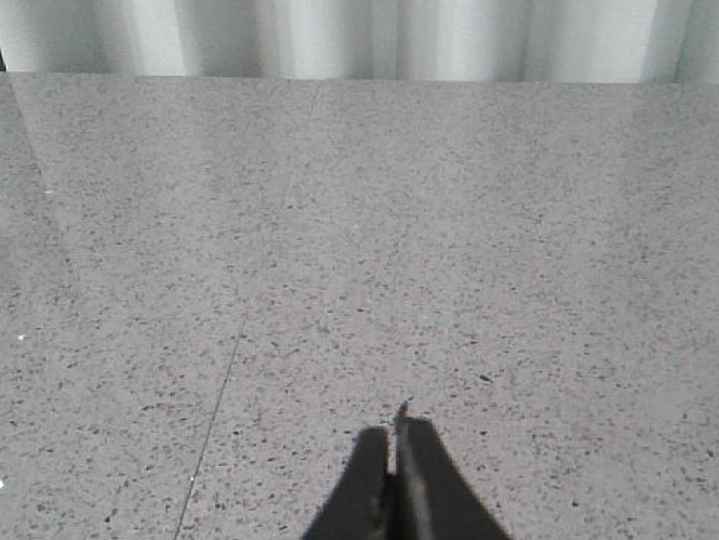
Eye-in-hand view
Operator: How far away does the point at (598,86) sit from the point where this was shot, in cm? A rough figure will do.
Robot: 61cm
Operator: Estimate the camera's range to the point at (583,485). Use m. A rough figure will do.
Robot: 0.29m
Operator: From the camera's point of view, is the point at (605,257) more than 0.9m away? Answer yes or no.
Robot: no
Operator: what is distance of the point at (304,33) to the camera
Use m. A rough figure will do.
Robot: 0.62m
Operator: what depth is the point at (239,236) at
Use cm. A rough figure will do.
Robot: 44cm
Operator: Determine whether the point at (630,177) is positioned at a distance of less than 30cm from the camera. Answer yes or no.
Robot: no
